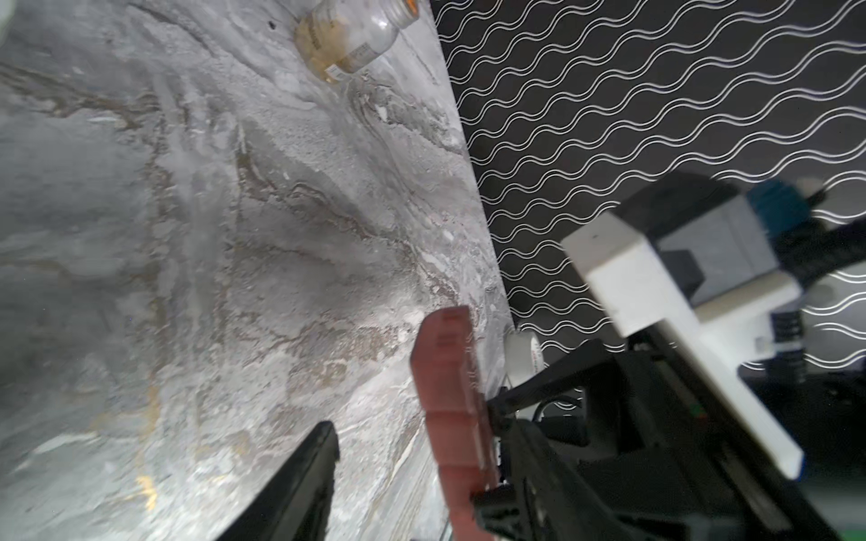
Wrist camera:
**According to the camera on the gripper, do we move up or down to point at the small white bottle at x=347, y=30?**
Up.

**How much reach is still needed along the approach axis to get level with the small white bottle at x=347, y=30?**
~22.1 cm.

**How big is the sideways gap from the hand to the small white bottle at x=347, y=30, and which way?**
5.7 cm to the left.

